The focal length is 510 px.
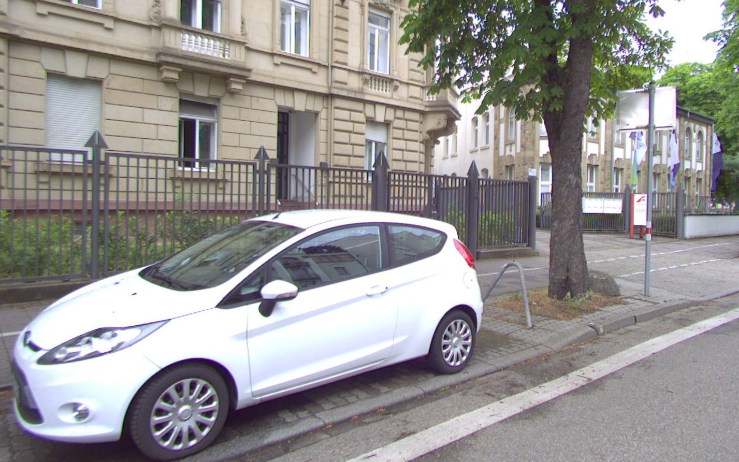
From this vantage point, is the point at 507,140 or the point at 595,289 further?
the point at 507,140

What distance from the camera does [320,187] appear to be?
16638 mm

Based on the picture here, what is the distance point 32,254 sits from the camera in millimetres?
8308

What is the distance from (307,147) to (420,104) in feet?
15.2

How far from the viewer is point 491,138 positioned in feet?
105

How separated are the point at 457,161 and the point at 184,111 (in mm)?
26859

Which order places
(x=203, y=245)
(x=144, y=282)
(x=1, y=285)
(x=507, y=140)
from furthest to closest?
1. (x=507, y=140)
2. (x=1, y=285)
3. (x=203, y=245)
4. (x=144, y=282)

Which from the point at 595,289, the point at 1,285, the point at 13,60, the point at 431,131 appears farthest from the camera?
the point at 431,131

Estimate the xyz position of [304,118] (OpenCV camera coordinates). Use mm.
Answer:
(-2199, -3679, 17413)

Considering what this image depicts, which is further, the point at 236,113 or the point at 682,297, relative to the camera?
the point at 236,113

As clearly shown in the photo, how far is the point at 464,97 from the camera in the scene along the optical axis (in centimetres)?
1139

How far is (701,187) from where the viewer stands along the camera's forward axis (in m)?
38.6

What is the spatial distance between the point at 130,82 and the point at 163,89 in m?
0.82

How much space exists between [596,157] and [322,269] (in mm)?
26315

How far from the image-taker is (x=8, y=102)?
11403mm

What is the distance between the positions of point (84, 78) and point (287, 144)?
22.2 feet

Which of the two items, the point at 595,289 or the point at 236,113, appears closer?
the point at 595,289

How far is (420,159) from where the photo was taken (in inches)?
754

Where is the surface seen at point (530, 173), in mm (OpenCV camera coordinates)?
(4406, -1515, 13883)

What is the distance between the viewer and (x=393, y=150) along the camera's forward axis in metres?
18.3

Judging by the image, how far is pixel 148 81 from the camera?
43.3ft

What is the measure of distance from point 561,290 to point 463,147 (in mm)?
30143

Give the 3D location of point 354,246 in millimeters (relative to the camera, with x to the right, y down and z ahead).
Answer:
(-133, 134, 4589)
